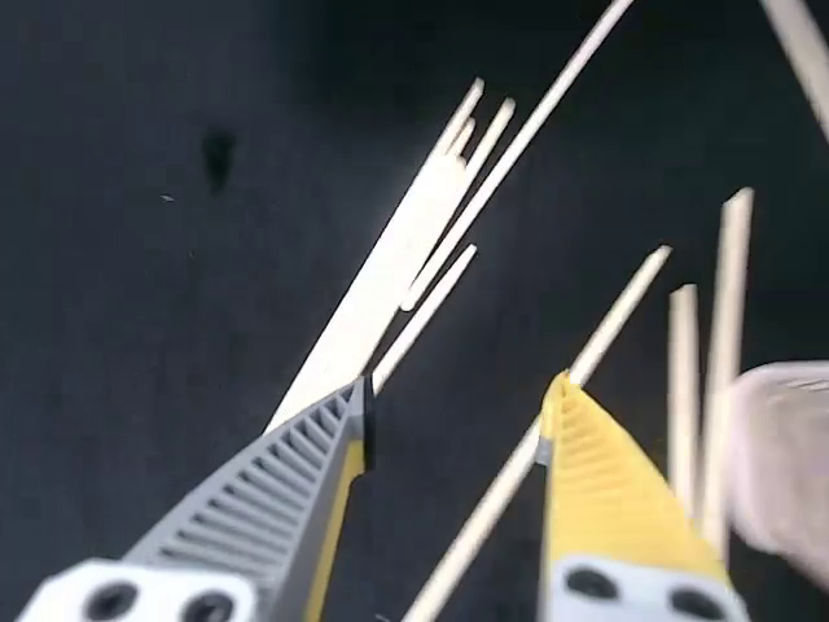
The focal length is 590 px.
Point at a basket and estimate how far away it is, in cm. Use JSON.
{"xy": [786, 454], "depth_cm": 23.2}
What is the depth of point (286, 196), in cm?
27.2
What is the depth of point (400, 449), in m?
0.254
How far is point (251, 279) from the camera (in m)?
0.271
